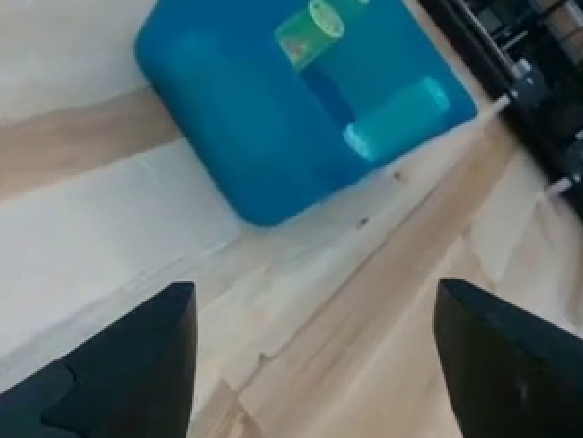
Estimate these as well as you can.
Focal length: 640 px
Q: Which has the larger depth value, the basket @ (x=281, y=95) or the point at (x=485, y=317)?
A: the basket @ (x=281, y=95)
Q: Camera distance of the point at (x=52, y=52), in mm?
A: ~252 millimetres
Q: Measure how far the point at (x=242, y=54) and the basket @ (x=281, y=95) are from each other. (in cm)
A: ~2.4 centimetres
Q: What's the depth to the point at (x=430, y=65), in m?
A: ~0.395 metres
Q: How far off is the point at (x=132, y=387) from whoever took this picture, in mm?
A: ~71 millimetres
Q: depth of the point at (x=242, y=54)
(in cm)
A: ~25.4 centimetres
